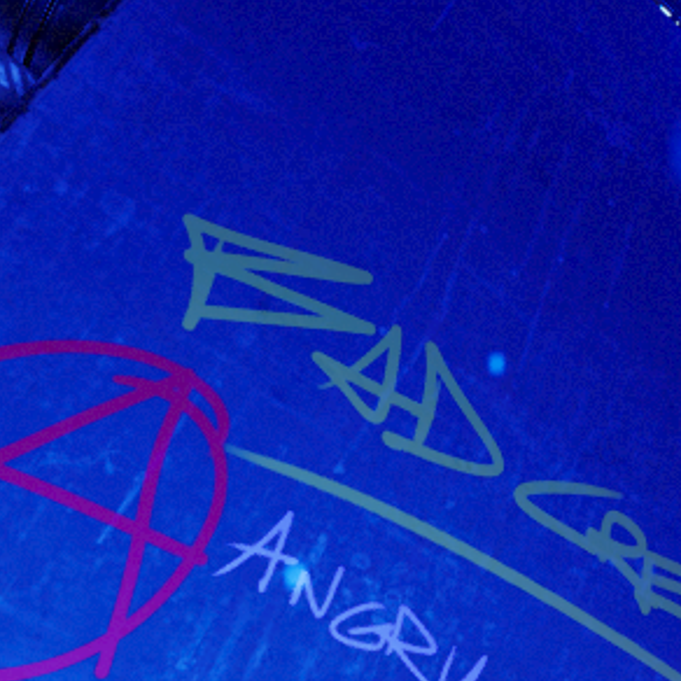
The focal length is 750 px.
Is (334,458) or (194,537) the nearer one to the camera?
(194,537)

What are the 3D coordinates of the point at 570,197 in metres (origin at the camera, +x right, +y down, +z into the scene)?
(1.43, -0.85, 4.66)

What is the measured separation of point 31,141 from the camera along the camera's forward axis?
3.61m

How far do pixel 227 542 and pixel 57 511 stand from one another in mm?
713

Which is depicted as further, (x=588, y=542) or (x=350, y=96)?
(x=350, y=96)

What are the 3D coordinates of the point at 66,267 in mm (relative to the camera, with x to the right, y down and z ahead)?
(-1178, -288, 3481)

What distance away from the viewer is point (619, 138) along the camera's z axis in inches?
195

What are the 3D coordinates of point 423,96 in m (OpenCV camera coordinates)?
(0.49, -1.34, 4.47)

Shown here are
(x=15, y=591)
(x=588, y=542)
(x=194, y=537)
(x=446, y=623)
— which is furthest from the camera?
(x=588, y=542)

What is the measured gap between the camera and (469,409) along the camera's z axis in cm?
397

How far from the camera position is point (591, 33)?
5.12 meters

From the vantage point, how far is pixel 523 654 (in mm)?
3643

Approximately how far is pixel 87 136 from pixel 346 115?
4.35 feet

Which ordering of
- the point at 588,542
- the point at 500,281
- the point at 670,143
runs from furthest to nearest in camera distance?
the point at 670,143 → the point at 500,281 → the point at 588,542

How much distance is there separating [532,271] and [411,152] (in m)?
0.96

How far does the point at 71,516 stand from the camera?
316 centimetres

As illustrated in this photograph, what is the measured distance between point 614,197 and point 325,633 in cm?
325

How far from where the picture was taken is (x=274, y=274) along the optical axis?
3.81 m

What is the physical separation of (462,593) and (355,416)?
3.48ft

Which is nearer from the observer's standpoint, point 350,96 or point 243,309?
point 243,309

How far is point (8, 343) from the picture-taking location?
10.8 ft

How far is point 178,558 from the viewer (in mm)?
3240

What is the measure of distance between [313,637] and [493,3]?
3.89 meters
